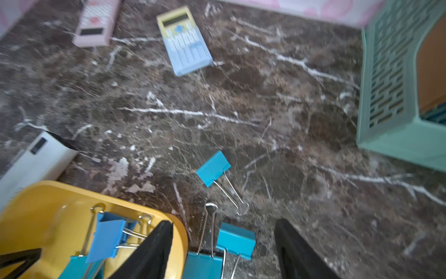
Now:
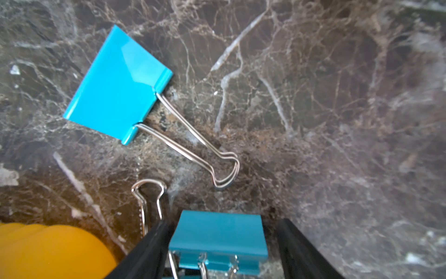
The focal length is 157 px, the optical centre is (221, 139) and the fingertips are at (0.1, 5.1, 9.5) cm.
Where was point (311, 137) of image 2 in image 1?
[278, 203]
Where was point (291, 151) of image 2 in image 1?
[270, 207]
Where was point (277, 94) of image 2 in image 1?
[267, 183]
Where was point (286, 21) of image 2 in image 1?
[273, 158]
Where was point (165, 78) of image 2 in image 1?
[228, 167]
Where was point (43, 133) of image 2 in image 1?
[172, 174]
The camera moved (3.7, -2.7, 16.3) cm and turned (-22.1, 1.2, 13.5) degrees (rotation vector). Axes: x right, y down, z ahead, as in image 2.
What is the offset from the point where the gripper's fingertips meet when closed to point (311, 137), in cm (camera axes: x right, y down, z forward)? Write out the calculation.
In image 1: (278, 203)
Lens distortion: small
Corrected for the turn = (278, 203) rotated by (22.1, -1.2, -13.5) degrees = (277, 126)
Shift in x = 277 - 311 = -34 px
Pixels from centre = 277 - 221 = 56 px
Depth = (focal length · move right - pixels from centre · move ahead) / shift = (157 · 3.7 - 56 · 16.3) / (-34) = (580.9 - 912.8) / (-34) = -331.9 / (-34) = 9.8 cm
Right of the camera = (x - centre x) · depth / focal length = (311 - 221) · 9.8 / 157 = 5.6 cm
Down from the camera = (y - centre y) · depth / focal length = (137 - 139) · 9.8 / 157 = -0.1 cm
From the fingertips = (right, down, depth) - fingertips = (5.6, -0.1, 9.8) - (0.1, 5.1, 9.5) = (5.5, -5.2, 0.3) cm
If I closed now, would that point be between the fingertips? no
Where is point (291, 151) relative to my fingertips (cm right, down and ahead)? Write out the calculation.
In image 1: (270, 207)
Lens distortion: small
Corrected for the turn = (270, 207) rotated by (22.1, -1.2, -13.5) degrees = (270, 131)
Shift in x = 270 - 291 = -21 px
Pixels from centre = 270 - 221 = 49 px
Depth = (focal length · move right - pixels from centre · move ahead) / shift = (157 · 3.7 - 49 · 16.3) / (-21) = (580.9 - 798.7) / (-21) = -217.8 / (-21) = 10.4 cm
Right of the camera = (x - centre x) · depth / focal length = (291 - 221) · 10.4 / 157 = 4.6 cm
Down from the camera = (y - centre y) · depth / focal length = (151 - 139) · 10.4 / 157 = 0.8 cm
From the fingertips = (right, down, depth) - fingertips = (4.6, 0.8, 10.4) - (0.1, 5.1, 9.5) = (4.5, -4.3, 0.9) cm
If I closed now, would that point be between the fingertips? no
